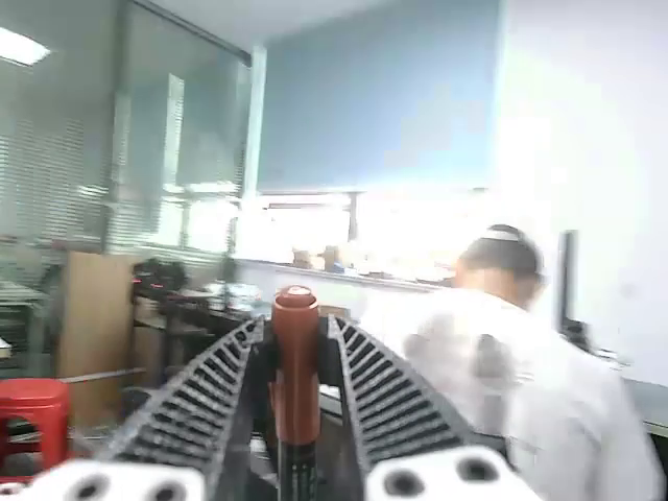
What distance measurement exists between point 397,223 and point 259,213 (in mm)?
1049

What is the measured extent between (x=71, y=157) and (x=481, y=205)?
74.46 inches

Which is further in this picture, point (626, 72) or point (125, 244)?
point (125, 244)

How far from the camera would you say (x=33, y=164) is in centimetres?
214.9

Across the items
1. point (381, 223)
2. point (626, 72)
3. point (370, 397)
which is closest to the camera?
point (370, 397)

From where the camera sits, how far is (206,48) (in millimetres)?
2791

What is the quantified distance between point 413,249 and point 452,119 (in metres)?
0.611

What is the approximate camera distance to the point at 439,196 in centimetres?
213.6

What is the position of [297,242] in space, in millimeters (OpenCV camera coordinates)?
(-174, -3, 2772)

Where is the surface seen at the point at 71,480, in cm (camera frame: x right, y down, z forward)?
(-3.8, 3.5, 7.0)

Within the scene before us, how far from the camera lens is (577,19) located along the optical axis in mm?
1714

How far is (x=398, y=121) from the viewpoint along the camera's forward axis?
90.36 inches

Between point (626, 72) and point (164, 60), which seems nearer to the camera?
point (626, 72)

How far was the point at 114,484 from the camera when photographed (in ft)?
0.232

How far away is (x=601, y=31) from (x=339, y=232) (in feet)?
4.720

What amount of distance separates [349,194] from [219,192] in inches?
34.02

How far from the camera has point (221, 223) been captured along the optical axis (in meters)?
2.907

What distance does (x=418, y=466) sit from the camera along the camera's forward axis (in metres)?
0.078

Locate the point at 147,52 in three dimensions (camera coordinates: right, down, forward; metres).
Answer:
(-0.956, -1.011, 2.529)

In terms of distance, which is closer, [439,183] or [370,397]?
[370,397]

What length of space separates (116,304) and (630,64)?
2.426m

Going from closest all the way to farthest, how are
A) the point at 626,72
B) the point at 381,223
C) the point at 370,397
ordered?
1. the point at 370,397
2. the point at 626,72
3. the point at 381,223

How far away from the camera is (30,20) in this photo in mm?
2100
